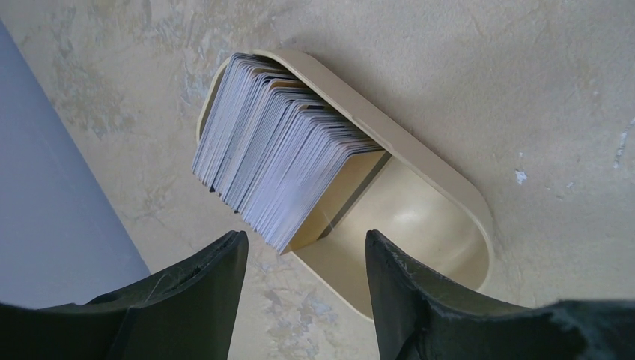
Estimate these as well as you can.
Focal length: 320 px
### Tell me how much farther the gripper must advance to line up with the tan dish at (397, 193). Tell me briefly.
Still 0.05 metres.

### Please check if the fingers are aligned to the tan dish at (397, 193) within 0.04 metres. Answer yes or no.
no

